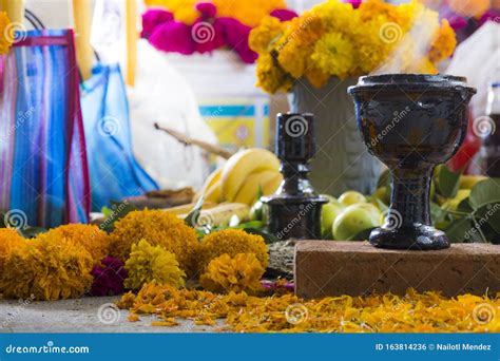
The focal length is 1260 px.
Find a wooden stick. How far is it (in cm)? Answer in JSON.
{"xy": [196, 143], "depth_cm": 202.7}
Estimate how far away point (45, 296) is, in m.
1.342
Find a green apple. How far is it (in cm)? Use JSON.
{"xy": [356, 221], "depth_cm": 161.6}
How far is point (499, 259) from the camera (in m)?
1.329
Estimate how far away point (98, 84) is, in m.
2.040
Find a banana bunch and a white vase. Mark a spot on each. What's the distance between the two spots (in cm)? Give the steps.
Banana bunch: at (244, 177), depth ≈ 189.7 cm
White vase: at (335, 138), depth ≈ 182.7 cm
Offset across the image ≈ 14.5 cm
Depth offset = 189.7 - 182.7 = 7.0 cm
Total distance = sqrt(offset across the image^2 + depth offset^2) = sqrt(14.5^2 + 7.0^2) = 16.1 cm
